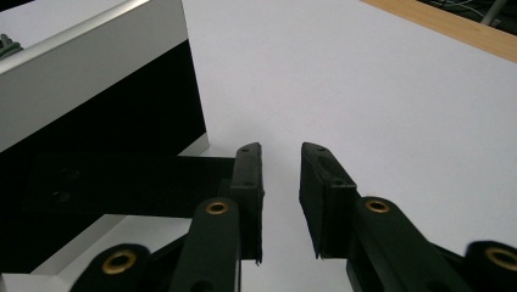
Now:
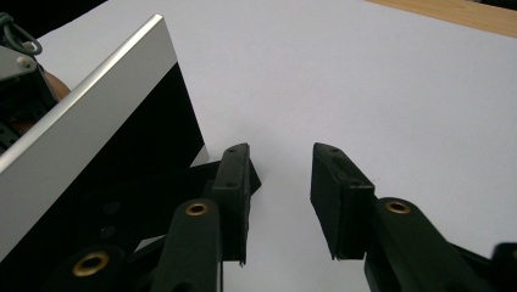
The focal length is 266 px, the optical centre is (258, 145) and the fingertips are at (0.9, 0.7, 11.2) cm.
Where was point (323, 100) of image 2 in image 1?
[326, 104]
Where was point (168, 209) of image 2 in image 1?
[152, 193]
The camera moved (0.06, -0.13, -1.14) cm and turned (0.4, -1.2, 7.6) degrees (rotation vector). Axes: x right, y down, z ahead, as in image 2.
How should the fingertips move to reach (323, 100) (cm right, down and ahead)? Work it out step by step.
In image 1: (326, 104)
Lens distortion: small
Without the rotation = (326, 104) rotated by (-0.4, 1.2, -7.6) degrees = (326, 97)
Parallax in x = 326 - 323 = 3 px, too small to triangulate
Depth ≈ 29.4 cm
Right of the camera ≈ 7.3 cm
Down from the camera ≈ -5.1 cm
Offset = (right, down, depth) - fingertips = (7.3, -5.1, 29.4) - (0.9, 0.7, 11.2) = (6.4, -5.8, 18.2) cm
Between the fingers? no
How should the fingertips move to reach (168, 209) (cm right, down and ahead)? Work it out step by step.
In image 1: (152, 193)
Lens distortion: small
Without the rotation = (152, 193) rotated by (-0.4, 1.2, -7.6) degrees = (166, 208)
Parallax in x = 166 - 168 = -2 px, too small to triangulate
Depth ≈ 17.5 cm
Right of the camera = (x - centre x) * depth / focal length = (168 - 258) * 17.5 / 266 = -5.9 cm
Down from the camera = (y - centre y) * depth / focal length = (209 - 145) * 17.5 / 266 = 4.2 cm
Offset = (right, down, depth) - fingertips = (-5.9, 4.2, 17.5) - (0.9, 0.7, 11.2) = (-6.8, 3.5, 6.3) cm
Between the fingers? no
